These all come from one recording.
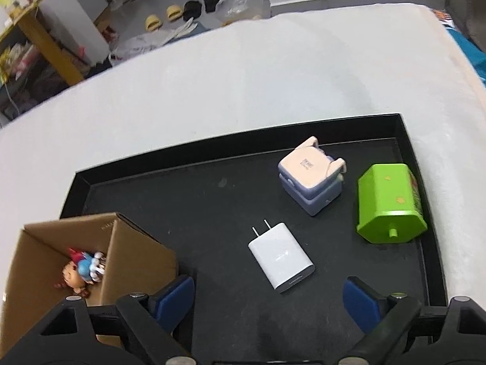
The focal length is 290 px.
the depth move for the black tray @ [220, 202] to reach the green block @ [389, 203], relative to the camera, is closer
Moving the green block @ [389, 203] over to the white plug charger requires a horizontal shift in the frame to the left.
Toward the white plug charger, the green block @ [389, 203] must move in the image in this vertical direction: down.
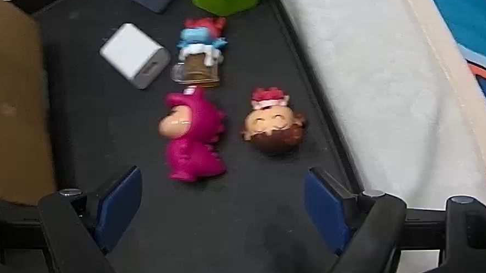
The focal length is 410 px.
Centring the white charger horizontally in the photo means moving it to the right.
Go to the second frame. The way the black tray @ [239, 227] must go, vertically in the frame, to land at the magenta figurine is up.
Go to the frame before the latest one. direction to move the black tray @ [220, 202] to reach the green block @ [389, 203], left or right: right
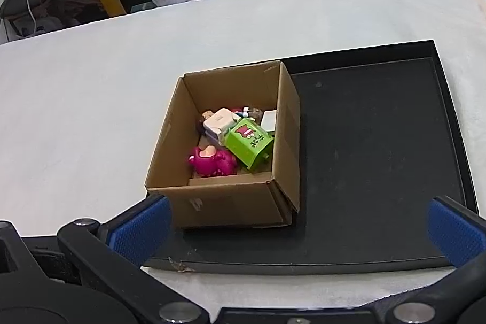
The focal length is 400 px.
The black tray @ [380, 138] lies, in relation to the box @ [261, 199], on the right side of it in the image.
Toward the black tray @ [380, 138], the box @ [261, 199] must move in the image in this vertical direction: up.
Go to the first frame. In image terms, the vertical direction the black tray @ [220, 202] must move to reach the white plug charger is down.
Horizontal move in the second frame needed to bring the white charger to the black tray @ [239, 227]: right.
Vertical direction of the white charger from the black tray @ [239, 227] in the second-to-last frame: up
